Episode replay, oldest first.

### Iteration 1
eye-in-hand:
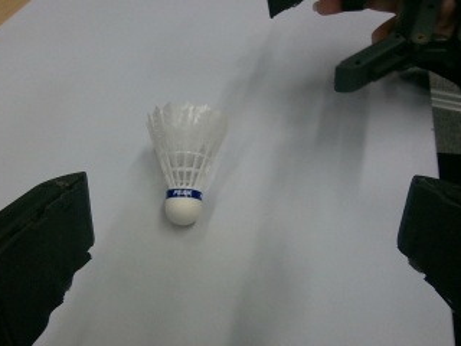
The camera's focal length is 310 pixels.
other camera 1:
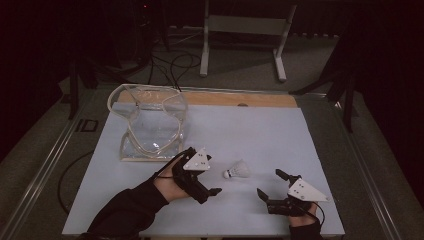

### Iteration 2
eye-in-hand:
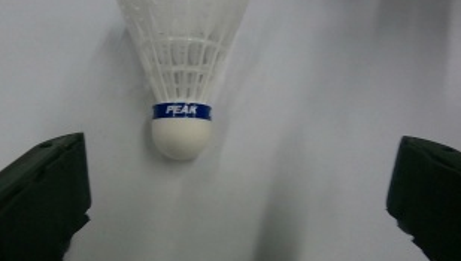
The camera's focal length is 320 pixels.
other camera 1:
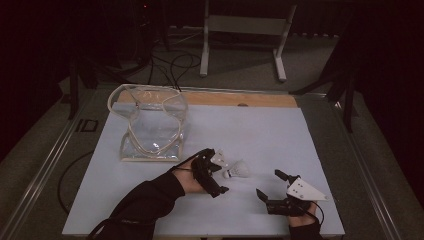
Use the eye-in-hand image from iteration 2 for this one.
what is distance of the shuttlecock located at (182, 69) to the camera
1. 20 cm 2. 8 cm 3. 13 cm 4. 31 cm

3. 13 cm


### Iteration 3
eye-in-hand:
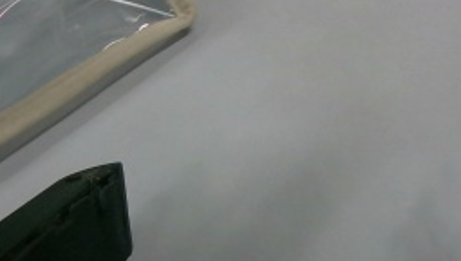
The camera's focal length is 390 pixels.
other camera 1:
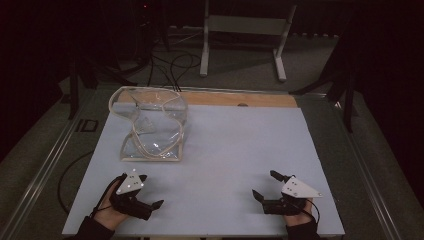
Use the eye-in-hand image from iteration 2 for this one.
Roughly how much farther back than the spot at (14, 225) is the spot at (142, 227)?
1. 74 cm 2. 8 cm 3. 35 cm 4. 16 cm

2. 8 cm

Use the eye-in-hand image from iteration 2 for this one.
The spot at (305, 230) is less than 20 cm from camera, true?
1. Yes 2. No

1. Yes

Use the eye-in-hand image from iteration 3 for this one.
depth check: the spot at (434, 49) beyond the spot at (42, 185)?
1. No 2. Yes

2. Yes

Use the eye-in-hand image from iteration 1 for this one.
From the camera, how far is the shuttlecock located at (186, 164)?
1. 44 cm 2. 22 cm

2. 22 cm

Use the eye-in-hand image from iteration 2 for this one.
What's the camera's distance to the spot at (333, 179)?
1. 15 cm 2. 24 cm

1. 15 cm

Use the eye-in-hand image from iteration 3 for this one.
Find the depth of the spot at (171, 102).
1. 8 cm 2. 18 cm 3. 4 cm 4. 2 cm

2. 18 cm

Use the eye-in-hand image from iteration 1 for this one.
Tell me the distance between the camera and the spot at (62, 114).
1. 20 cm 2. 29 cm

2. 29 cm

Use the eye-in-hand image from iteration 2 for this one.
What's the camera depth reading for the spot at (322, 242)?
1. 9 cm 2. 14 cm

2. 14 cm

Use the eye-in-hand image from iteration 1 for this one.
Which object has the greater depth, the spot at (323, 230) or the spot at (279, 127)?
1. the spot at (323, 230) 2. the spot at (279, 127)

2. the spot at (279, 127)

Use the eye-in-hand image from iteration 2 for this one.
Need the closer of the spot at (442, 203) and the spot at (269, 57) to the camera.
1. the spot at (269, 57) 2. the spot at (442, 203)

2. the spot at (442, 203)

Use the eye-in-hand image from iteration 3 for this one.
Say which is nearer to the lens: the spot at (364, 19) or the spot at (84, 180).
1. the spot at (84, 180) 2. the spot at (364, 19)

1. the spot at (84, 180)

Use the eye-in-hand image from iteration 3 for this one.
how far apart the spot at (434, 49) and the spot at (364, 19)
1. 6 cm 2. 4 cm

2. 4 cm

